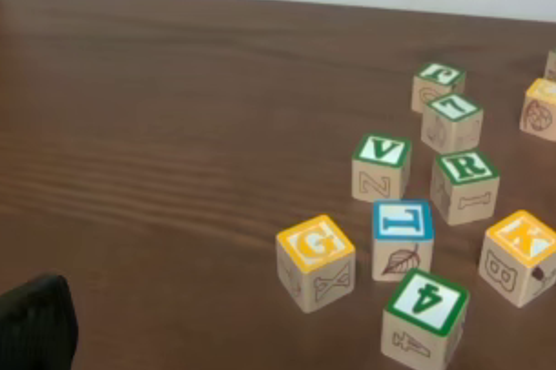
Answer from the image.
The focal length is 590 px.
Sweeping a ruler's edge top-to-bottom across the picture, which object does it meet first, the block at (524,246) or the cube at (423,318)?
A. the cube
B. the block
B.
With pixel x increasing to the right, is the image centre's x minus the block at (524,246)'s x-coordinate positive or negative?
A. negative
B. positive
A.
Scanning the image like a line of English text, which would you come to first, the cube at (423,318) or the block at (524,246)?
A. the block
B. the cube
B.
